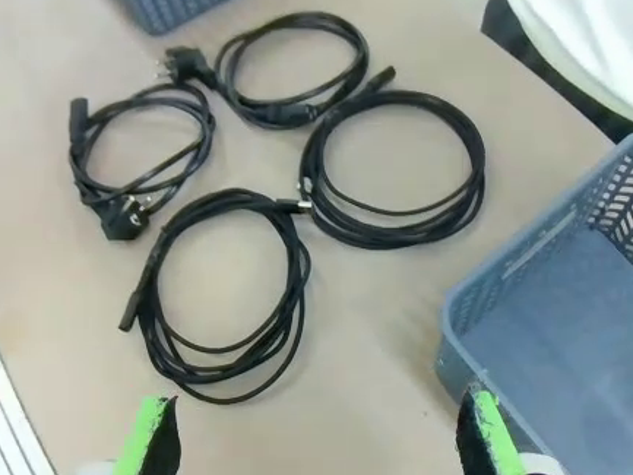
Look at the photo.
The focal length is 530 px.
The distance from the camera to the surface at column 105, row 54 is 58 centimetres.
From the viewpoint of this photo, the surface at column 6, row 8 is 67 centimetres away.
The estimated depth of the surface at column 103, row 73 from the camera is 57 centimetres.
